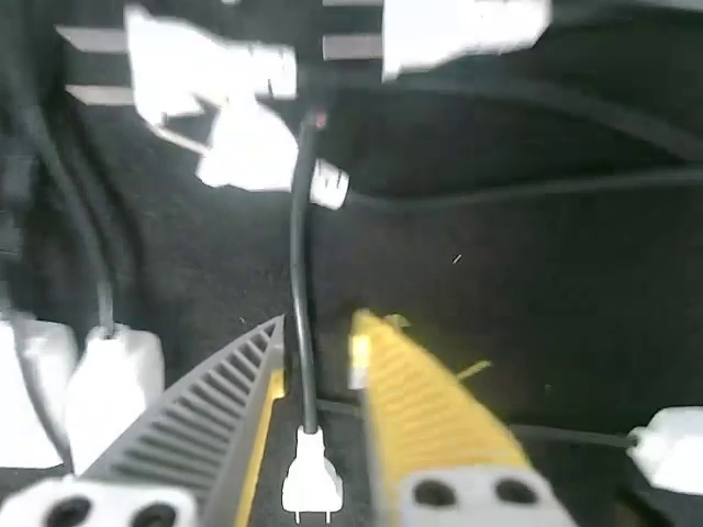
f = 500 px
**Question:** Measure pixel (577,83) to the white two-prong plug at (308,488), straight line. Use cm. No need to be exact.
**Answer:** 16 cm

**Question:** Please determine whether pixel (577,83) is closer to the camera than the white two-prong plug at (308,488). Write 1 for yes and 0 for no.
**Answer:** 1

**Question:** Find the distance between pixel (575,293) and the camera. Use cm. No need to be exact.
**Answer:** 16 cm

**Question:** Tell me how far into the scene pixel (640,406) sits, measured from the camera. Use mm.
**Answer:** 189 mm

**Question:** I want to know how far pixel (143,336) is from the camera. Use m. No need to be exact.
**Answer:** 0.16 m

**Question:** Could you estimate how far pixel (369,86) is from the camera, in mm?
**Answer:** 125 mm

